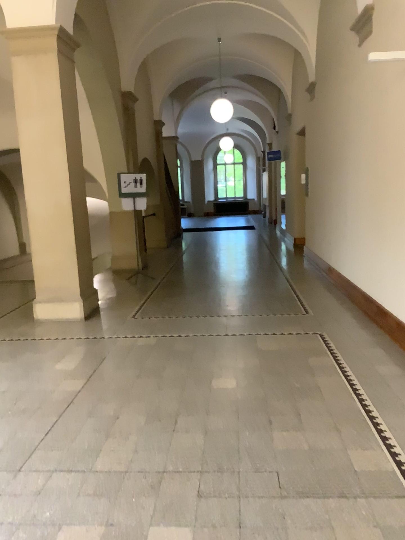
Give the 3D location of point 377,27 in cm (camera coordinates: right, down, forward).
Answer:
(171, -229, 438)

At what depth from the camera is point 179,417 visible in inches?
116

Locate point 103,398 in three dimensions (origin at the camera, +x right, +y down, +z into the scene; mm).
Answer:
(-710, 973, 3266)

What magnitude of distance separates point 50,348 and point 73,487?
229 centimetres

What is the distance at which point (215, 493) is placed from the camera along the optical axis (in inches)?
86.6

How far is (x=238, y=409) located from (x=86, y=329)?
250 centimetres

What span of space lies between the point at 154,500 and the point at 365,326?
306 centimetres

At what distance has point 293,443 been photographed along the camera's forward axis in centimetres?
261

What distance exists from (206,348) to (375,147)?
2.68m

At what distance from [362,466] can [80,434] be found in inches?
64.9

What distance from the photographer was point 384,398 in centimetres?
304

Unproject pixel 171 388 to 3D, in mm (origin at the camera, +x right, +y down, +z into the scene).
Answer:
(-231, 934, 3400)

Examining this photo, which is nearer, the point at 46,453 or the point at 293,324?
the point at 46,453

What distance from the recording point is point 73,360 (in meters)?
4.03

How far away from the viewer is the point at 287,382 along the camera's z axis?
342cm

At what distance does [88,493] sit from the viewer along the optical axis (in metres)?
2.24

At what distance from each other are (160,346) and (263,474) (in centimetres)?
217

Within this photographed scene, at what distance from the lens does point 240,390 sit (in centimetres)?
331

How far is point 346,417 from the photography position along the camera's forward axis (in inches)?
113
